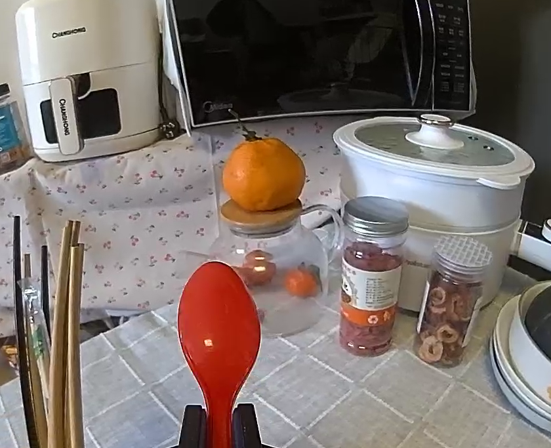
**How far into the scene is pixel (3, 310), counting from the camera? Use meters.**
0.619 meters

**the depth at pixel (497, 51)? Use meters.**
0.667 meters

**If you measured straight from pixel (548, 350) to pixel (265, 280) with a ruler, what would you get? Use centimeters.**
32.1 centimeters

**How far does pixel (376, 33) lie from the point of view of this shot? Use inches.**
21.6 inches

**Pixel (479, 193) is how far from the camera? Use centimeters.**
34.7 centimeters

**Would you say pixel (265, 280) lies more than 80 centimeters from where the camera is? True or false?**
false

